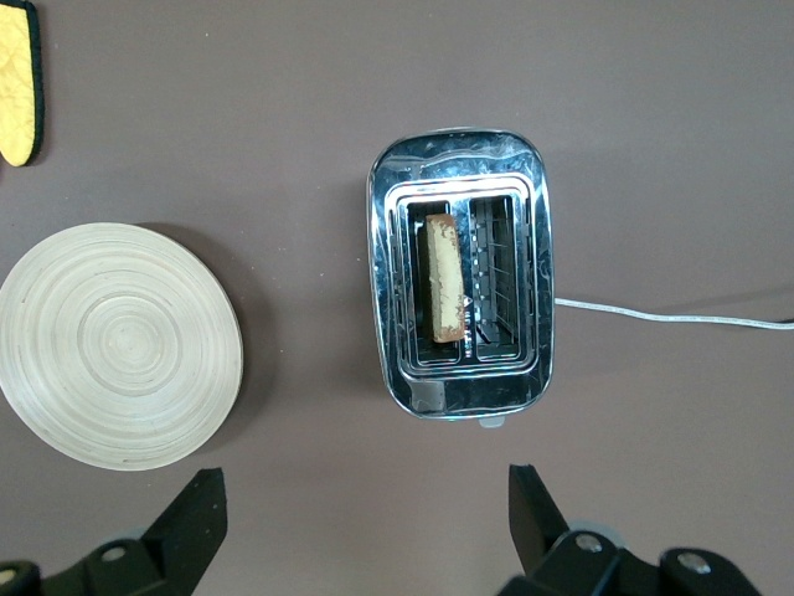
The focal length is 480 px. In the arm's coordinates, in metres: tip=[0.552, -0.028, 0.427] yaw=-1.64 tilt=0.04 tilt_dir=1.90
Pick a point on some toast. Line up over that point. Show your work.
Toast: pixel (444, 278)
Going straight down, the gripper lands at: (395, 330)
Error right in the picture ≈ 0.040 m
Error up in the picture ≈ 0.047 m
Picture right, in the arm's axes = (cos(yaw), sin(yaw)) = (cos(-1.64), sin(-1.64)) = (-0.069, -0.998)
Picture up, in the arm's axes = (-sin(yaw), cos(yaw)) = (0.998, -0.069)
Move = error right × picture right + error up × picture up = 0.040 × (-0.069, -0.998) + 0.047 × (0.998, -0.069) = (0.044, -0.043) m
Goal = tip + move = (0.552, -0.028) + (0.044, -0.043) = (0.596, -0.071) m
Distance to move = √(0.044² + (-0.043)²) = 0.062 m
Lined up before moving (within 0.02 m)? 0.062 ≥ 0.02, so no
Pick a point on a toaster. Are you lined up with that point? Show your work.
Toaster: pixel (390, 299)
Going straight down, the gripper lands at: (395, 330)
Error right in the picture ≈ -0.004 m
Error up in the picture ≈ 0.026 m
Picture right, in the arm's axes = (cos(yaw), sin(yaw)) = (cos(-1.64), sin(-1.64)) = (-0.069, -0.998)
Picture up, in the arm's axes = (-sin(yaw), cos(yaw)) = (0.998, -0.069)
Move = error right × picture right + error up × picture up = -0.004 × (-0.069, -0.998) + 0.026 × (0.998, -0.069) = (0.026, 0.002) m
Goal = tip + move = (0.552, -0.028) + (0.026, 0.002) = (0.578, -0.026) m
Distance to move = √(0.026² + 0.002²) = 0.026 m
Lined up (within 0.02 m)? 0.026 ≥ 0.02, so no
